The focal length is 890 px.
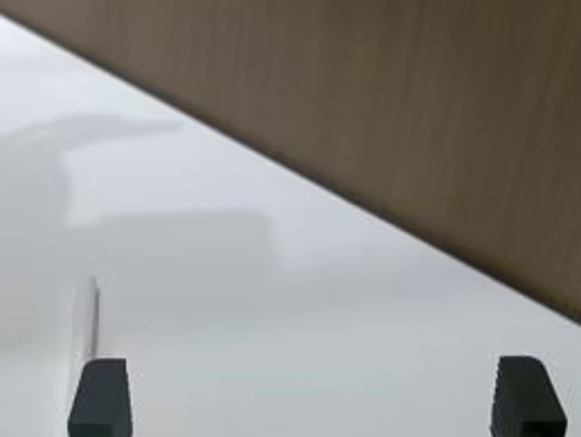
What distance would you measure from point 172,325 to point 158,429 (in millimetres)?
50

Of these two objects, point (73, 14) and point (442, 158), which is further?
point (73, 14)

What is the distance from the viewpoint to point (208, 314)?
35.2cm

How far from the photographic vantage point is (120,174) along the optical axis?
1.368ft

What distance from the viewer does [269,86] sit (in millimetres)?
427

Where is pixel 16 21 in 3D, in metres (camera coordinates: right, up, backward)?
(-0.168, 0.121, -0.533)

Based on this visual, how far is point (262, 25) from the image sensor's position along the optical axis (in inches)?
16.14

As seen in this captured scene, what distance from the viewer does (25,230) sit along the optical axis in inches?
14.91

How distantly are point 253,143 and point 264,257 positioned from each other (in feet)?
0.291

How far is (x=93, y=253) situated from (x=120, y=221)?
0.94 inches

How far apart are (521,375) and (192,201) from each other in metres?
0.258

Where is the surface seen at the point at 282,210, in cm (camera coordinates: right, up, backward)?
(-0.4, 0.4, -41.0)

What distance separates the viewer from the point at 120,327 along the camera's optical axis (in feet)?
1.121

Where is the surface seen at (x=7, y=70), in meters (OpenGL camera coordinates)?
(-0.156, 0.082, -0.480)

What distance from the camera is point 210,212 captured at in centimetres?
40.3

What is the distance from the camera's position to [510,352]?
35.3cm

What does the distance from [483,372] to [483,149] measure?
0.090 metres

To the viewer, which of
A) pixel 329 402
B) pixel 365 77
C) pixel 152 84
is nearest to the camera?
pixel 329 402

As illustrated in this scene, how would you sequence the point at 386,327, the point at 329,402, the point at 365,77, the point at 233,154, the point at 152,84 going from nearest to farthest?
1. the point at 329,402
2. the point at 386,327
3. the point at 365,77
4. the point at 233,154
5. the point at 152,84

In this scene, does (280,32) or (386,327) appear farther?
(280,32)

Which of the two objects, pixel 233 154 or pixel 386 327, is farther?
pixel 233 154

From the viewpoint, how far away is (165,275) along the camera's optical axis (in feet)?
1.205

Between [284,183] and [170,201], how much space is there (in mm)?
57
